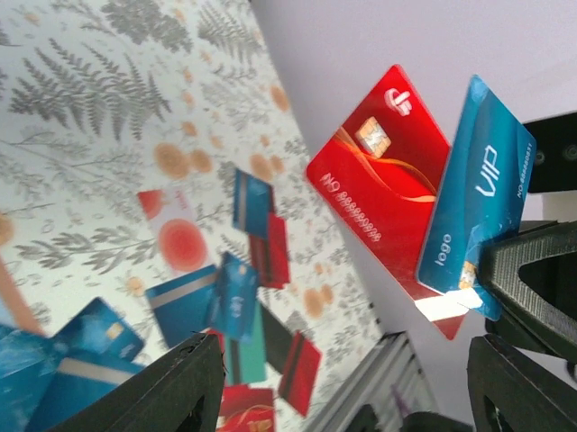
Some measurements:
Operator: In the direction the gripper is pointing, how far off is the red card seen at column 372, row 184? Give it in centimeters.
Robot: Roughly 4.3 centimeters.
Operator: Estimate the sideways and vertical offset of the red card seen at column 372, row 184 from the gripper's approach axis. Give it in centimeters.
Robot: Right: 0.8 centimeters / up: 2.9 centimeters.
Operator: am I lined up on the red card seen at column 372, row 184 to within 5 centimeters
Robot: Yes.
